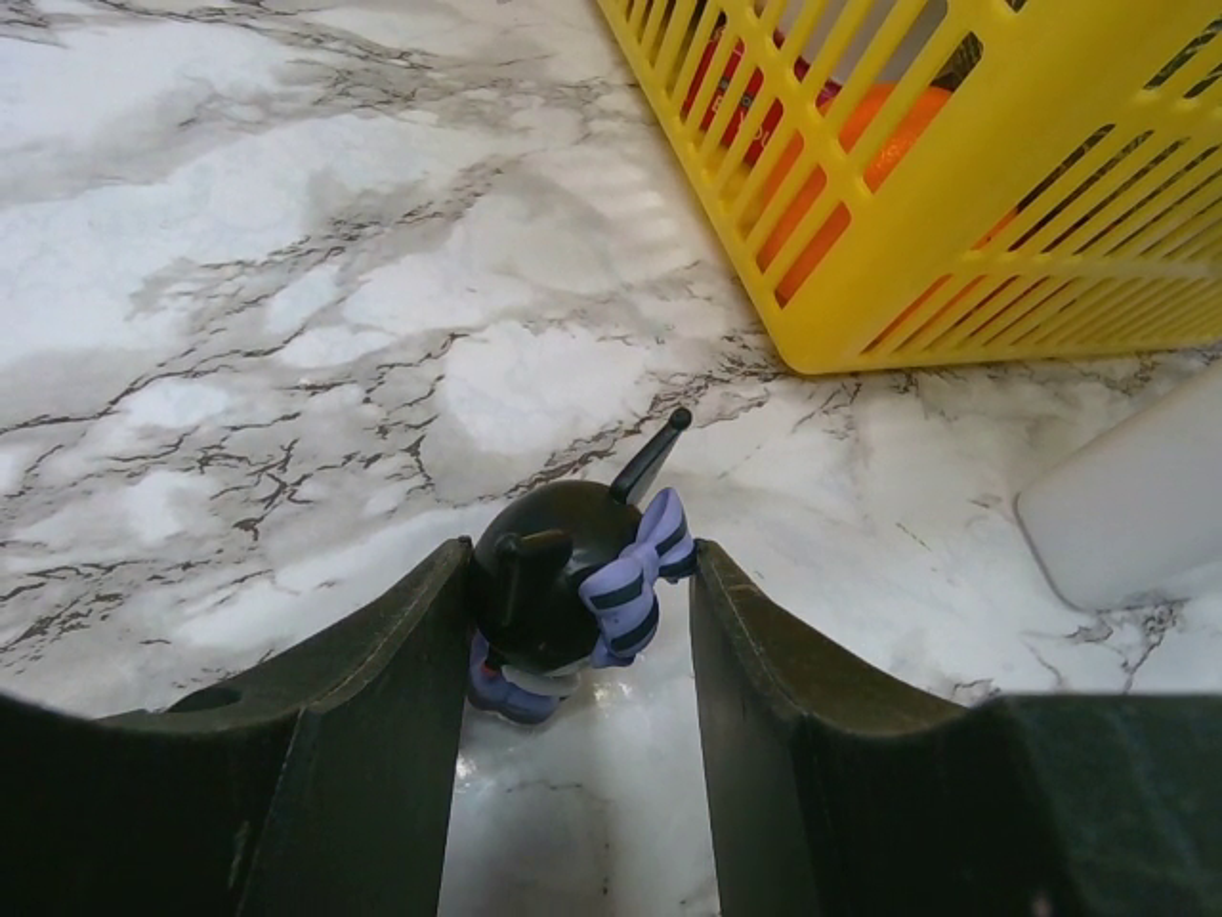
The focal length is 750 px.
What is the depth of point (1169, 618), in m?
0.256
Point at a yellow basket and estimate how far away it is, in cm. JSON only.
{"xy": [1045, 224], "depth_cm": 19.1}
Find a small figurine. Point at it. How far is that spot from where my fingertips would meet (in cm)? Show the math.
Where the fingertips would meet: at (583, 562), depth: about 14.9 cm
Small figurine: at (569, 562), depth: about 12.1 cm
Ahead = object depth - fingertip depth = 12.1 - 14.9 = -2.8 cm
Right of the fingertips: about -0.1 cm
Down from the fingertips: about -0.3 cm
Straight-line distance = sqrt(ahead^2 + right^2 + down^2) = sqrt((-2.8)^2 + (-0.1)^2 + (-0.3)^2) = 2.8 cm
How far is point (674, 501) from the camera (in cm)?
13.2
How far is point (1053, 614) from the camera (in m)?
0.237
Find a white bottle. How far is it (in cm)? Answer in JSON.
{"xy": [1121, 520], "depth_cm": 22.1}
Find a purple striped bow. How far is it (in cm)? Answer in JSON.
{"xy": [617, 593], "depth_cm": 11.6}
